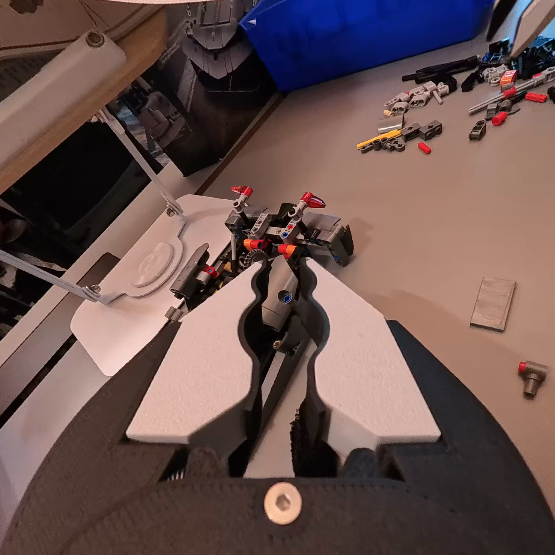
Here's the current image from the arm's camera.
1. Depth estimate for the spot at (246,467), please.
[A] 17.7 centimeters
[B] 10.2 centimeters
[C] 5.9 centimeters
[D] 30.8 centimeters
A
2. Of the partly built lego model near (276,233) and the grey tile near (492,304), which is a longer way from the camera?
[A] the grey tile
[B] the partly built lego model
B
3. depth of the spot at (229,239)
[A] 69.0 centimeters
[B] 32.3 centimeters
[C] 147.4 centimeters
B
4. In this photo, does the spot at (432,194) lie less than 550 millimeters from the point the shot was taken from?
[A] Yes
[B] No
A
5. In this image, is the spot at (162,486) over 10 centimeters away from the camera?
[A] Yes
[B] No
B
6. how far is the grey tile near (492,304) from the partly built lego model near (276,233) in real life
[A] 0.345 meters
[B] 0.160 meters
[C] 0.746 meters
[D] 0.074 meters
B
